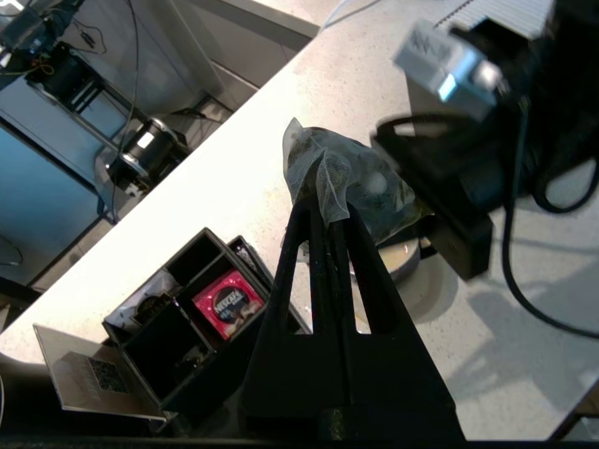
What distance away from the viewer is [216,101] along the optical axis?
186.0cm

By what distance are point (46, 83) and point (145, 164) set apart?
1.234 ft

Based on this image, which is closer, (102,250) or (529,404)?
(529,404)

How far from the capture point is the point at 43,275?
1.95 meters

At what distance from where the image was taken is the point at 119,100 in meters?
1.40

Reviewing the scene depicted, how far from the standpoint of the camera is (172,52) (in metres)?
1.65

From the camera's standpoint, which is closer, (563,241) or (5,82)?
(563,241)

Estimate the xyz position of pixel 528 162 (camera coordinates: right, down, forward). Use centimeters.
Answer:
(14.3, -3.9, 25.7)

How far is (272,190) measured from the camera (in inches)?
23.63

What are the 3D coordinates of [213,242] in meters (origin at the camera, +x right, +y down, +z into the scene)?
(-0.101, 0.021, 0.483)

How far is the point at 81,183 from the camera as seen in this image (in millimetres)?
1863

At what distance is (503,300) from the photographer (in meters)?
0.43

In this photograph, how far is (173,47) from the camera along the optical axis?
163.5cm

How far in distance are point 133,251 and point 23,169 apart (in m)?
1.41

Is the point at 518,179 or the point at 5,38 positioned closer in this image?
the point at 518,179

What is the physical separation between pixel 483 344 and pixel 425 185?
24.8cm

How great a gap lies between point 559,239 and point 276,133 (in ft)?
1.34

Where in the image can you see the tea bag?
(348, 180)
